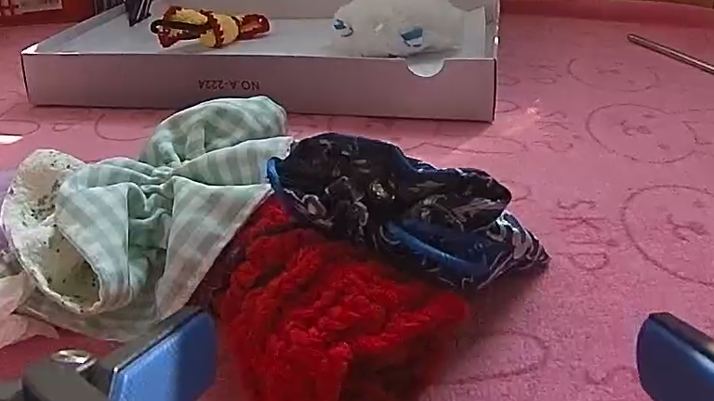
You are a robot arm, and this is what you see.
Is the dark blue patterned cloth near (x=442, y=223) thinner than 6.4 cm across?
Yep
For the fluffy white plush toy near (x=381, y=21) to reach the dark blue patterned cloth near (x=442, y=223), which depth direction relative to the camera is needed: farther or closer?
closer
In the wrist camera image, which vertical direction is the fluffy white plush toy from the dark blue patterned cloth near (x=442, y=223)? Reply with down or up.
up
